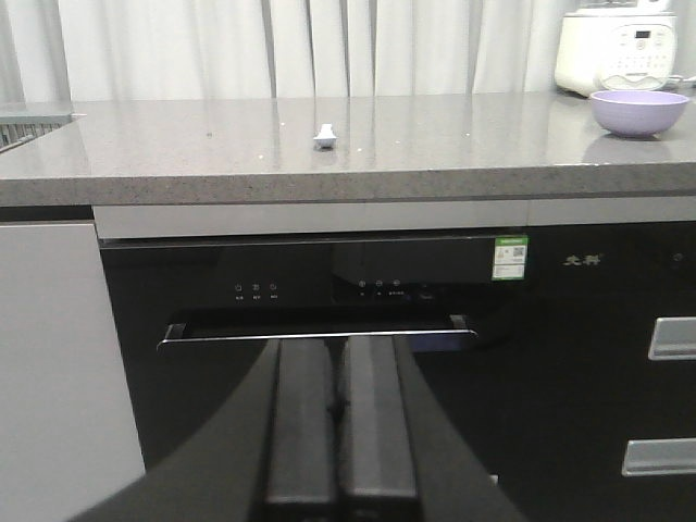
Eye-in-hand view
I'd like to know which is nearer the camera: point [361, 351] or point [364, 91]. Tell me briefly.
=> point [361, 351]
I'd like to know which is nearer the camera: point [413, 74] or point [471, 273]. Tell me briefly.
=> point [471, 273]
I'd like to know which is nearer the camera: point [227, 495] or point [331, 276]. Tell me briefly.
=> point [227, 495]
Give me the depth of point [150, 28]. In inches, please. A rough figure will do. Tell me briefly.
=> Roughly 49 in from the viewpoint.
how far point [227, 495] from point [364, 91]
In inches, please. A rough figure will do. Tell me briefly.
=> Roughly 51 in.
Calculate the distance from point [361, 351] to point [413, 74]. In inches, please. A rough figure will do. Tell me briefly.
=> 50 in
